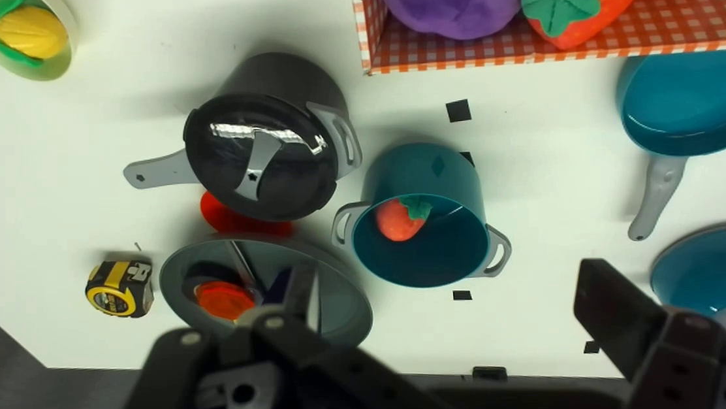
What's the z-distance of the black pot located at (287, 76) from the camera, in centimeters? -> It's 34.1cm away.
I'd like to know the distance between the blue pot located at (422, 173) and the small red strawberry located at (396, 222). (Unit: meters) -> About 0.059m, straight-line.
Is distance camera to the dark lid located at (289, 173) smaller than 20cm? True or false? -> false
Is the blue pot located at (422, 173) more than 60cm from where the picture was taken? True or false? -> false
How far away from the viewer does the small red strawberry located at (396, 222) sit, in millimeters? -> It's roughly 422mm from the lens.
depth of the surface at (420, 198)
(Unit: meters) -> Estimated at 0.428m.
